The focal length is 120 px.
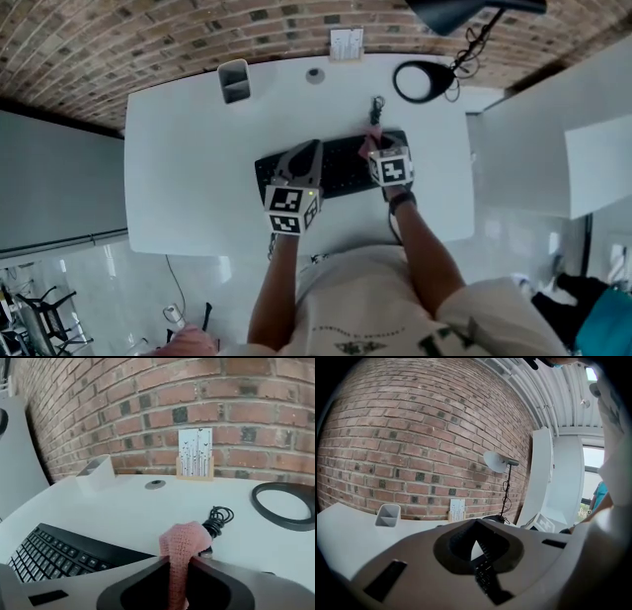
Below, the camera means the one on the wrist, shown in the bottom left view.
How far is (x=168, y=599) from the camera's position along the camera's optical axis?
0.08 meters

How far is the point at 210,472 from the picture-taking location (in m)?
0.30

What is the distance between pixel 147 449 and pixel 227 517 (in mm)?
333

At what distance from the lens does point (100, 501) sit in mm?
328

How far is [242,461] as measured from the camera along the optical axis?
0.28m

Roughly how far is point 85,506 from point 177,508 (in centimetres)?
25.3

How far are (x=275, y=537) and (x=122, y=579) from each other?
0.639 feet

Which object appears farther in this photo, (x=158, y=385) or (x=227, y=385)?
(x=158, y=385)

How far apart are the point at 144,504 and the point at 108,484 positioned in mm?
222

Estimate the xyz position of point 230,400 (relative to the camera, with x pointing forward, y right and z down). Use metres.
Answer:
(0.234, 0.166, -0.209)

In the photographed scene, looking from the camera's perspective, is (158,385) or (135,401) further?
(135,401)

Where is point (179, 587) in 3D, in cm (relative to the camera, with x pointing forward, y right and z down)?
(8.0, 1.5, 8.7)

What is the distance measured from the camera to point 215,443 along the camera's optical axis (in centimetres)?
29.9

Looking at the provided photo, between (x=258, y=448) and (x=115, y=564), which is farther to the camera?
(x=258, y=448)

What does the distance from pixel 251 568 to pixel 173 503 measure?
0.18m

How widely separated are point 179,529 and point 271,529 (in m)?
0.16

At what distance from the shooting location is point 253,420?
0.23 meters

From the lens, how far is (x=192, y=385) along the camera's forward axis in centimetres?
26.0

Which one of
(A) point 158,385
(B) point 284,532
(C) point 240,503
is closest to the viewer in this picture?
(B) point 284,532

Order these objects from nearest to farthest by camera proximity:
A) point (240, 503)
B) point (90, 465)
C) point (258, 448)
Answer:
point (240, 503) < point (258, 448) < point (90, 465)

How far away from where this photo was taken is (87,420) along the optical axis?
1.574 feet

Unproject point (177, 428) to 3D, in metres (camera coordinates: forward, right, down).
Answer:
(0.332, 0.055, -0.159)

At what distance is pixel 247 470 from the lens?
0.930 ft
